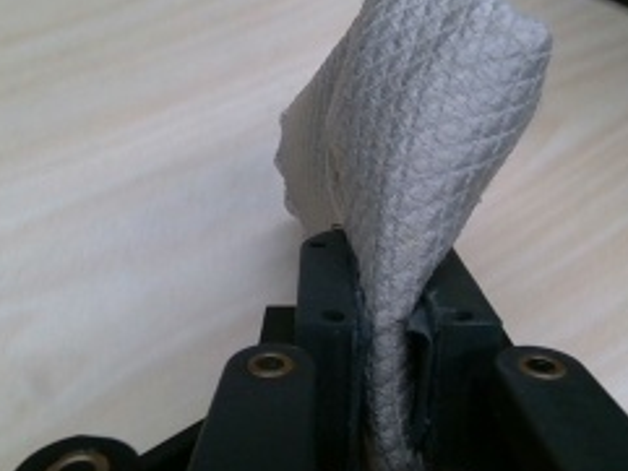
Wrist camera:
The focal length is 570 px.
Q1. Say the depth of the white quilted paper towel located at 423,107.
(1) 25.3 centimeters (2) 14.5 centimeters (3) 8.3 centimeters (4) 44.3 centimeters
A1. 3

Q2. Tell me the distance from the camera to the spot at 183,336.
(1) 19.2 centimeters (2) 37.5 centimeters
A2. 1

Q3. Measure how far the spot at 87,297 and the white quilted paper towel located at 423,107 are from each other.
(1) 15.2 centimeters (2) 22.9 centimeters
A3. 1

